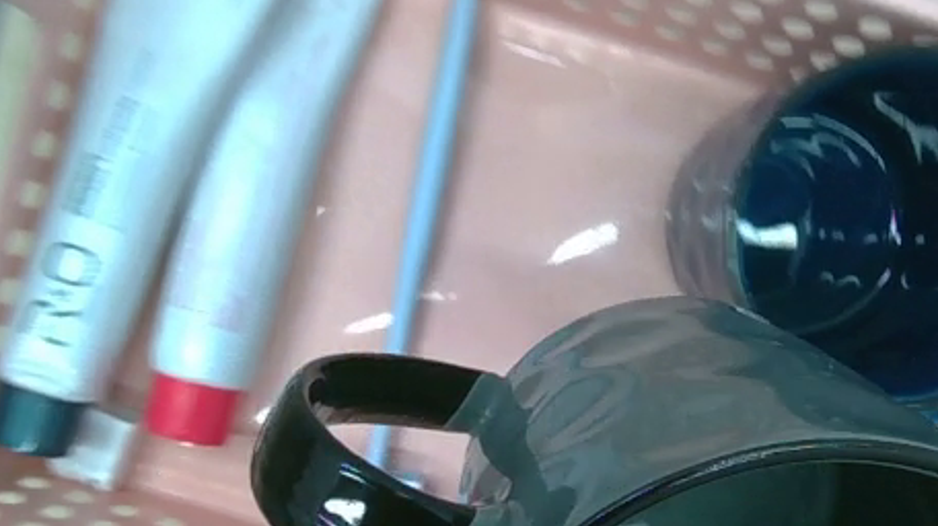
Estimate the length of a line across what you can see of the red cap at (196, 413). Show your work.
Real size ~ 2.6 cm
Opposite edges: (147, 402), (231, 421)
Size in the image = sqrt((231 - 147)**2 + (421 - 402)**2) = 86 px
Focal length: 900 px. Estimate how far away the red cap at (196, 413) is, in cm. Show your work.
Depth = focal length * real size / size in the image = 900 * 2.6 / 86 = 27.2 cm
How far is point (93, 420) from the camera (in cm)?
28.3
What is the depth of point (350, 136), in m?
0.293
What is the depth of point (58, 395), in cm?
25.8
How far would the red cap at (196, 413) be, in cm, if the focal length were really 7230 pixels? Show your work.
Depth = focal length * real size / size in the image = 7230 * 2.6 / 86 = 218.6 cm
